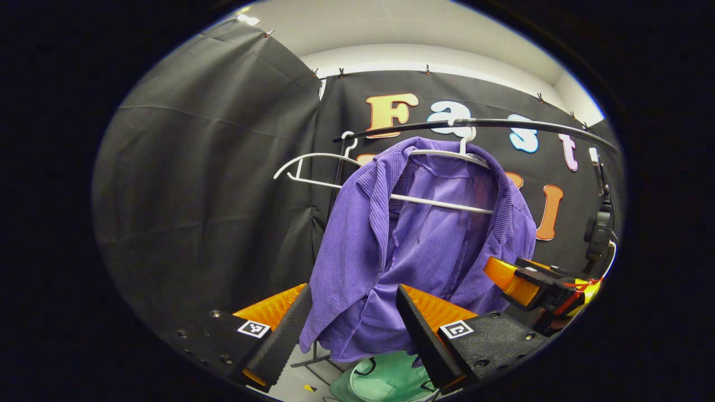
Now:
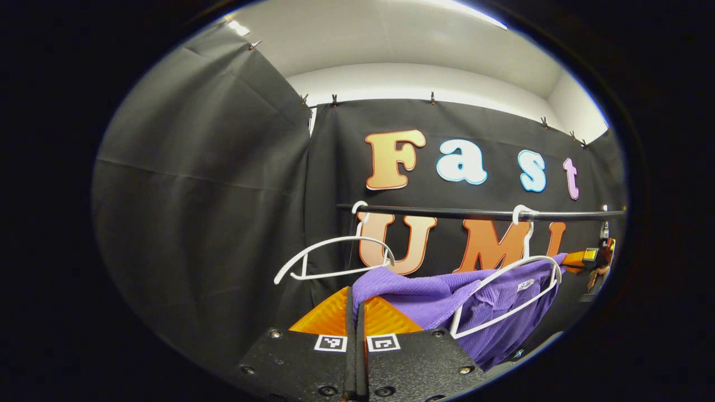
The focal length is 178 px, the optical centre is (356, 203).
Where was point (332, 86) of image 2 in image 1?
[340, 62]
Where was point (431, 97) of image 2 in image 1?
[426, 69]
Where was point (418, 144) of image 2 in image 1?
[411, 104]
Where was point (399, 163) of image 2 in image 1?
[393, 118]
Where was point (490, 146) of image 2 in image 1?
[479, 108]
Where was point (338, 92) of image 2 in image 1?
[345, 66]
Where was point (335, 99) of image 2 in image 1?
[342, 72]
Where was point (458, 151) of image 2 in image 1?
[447, 109]
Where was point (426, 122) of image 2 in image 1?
[420, 88]
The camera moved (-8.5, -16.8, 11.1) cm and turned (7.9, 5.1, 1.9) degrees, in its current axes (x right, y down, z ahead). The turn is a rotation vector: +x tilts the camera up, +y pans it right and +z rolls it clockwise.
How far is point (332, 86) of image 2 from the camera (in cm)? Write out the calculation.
In image 1: (340, 62)
Lens distortion: too large to triangulate
Estimated depth ≈ 98.7 cm
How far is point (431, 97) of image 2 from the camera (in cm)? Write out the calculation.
In image 1: (426, 69)
Lens distortion: too large to triangulate
Estimated depth ≈ 75.5 cm
